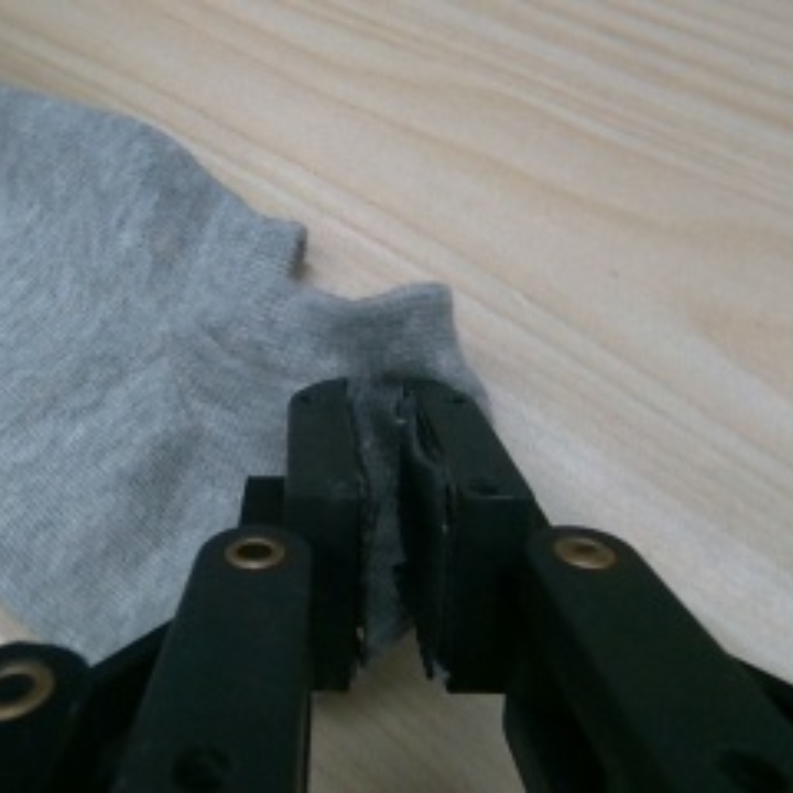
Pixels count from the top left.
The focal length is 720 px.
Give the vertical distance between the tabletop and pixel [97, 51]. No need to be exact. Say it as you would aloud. zero centimetres
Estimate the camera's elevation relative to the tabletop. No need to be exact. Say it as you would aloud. eleven centimetres
